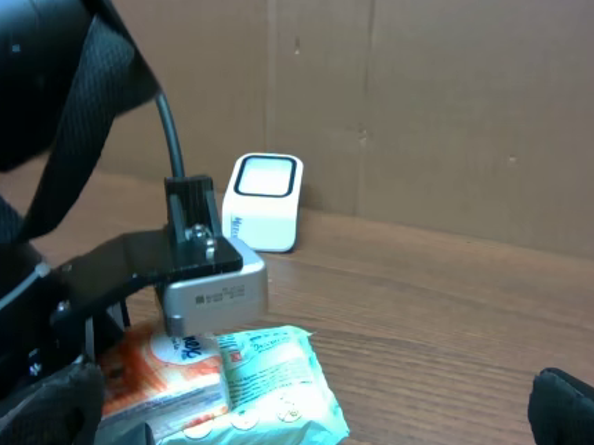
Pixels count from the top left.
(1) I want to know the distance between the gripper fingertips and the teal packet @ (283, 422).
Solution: 0.106 m
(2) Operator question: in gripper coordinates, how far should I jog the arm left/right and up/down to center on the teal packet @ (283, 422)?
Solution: left by 0.015 m / down by 0.083 m
